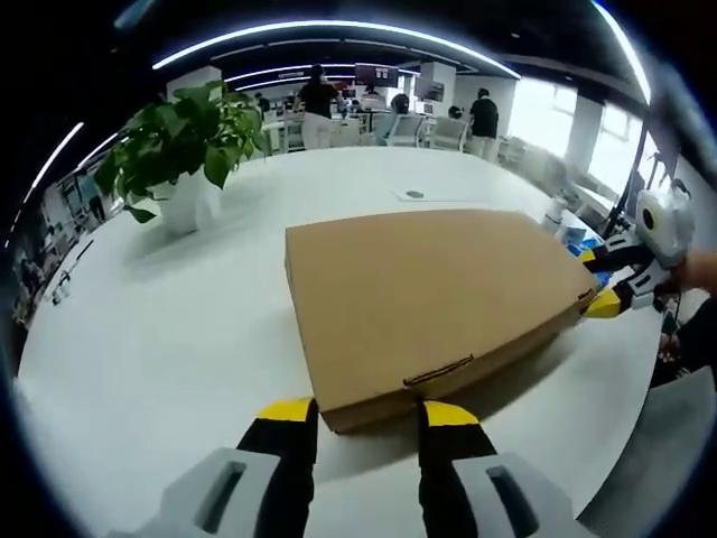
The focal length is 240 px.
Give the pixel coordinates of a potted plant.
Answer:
(180,140)

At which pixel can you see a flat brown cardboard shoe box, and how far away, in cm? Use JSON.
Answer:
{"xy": [431, 296], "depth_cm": 13.8}

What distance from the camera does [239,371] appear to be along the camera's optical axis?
190 millimetres

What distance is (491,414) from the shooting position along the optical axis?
0.171 metres

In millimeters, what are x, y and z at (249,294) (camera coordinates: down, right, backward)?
(2, -146, -259)

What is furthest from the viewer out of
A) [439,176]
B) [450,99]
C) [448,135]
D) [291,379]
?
[450,99]

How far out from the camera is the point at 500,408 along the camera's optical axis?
17.4cm

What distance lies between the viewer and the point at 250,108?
0.337m

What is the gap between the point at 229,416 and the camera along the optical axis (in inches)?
6.22

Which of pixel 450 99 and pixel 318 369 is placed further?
pixel 450 99

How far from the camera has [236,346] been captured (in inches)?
8.21

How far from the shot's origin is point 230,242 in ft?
1.107

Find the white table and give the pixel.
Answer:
(167, 336)

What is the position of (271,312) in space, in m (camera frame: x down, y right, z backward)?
(0.022, -0.108, -0.243)

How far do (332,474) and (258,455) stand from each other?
0.389 ft

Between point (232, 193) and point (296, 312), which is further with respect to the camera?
point (232, 193)

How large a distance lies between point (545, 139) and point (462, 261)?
511.4cm

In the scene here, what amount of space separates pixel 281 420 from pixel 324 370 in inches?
1.23

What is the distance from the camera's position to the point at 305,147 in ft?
7.335

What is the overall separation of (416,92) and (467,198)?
10.822 feet
